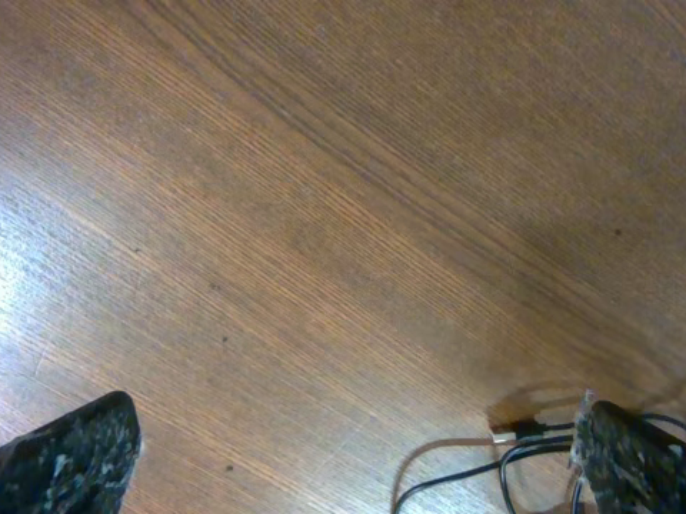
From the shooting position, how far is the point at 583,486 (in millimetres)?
279

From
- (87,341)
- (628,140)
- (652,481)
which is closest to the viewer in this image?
(652,481)

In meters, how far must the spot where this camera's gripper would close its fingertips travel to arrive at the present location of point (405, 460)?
0.20

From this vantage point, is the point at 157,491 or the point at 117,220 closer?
the point at 117,220

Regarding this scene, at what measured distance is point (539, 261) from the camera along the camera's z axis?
257 mm

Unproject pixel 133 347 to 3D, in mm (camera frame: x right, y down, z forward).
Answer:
(-117, 51, 268)

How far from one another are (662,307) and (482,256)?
0.11m

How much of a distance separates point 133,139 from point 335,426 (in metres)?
0.19

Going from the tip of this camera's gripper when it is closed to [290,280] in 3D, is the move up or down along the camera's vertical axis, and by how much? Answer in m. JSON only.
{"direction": "up", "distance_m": 0.021}

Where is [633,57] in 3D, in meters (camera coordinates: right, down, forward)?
(0.157, -0.107, 0.239)

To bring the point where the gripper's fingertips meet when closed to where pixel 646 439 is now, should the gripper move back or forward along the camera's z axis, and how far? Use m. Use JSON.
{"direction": "back", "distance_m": 0.021}

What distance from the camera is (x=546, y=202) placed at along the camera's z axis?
0.25 m

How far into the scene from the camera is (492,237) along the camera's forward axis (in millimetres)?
255

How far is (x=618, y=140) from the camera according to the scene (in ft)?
0.81

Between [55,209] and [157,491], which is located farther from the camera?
[157,491]

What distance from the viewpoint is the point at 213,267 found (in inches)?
10.23

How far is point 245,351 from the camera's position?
0.877 ft

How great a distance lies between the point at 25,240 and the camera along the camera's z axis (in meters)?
0.26

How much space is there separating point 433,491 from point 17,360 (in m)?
0.25

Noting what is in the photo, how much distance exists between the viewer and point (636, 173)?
0.25 meters

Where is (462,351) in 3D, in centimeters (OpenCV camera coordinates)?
(7.0, 5.5, 26.6)

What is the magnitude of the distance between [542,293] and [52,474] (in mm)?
246

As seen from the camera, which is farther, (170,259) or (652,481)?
(170,259)

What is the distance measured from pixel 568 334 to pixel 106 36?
29.8cm

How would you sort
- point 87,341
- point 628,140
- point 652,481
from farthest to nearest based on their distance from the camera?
point 87,341, point 628,140, point 652,481

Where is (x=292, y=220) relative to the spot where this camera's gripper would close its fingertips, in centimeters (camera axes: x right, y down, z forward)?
(-3.2, -5.4, 16.0)

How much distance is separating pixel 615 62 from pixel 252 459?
30.3cm
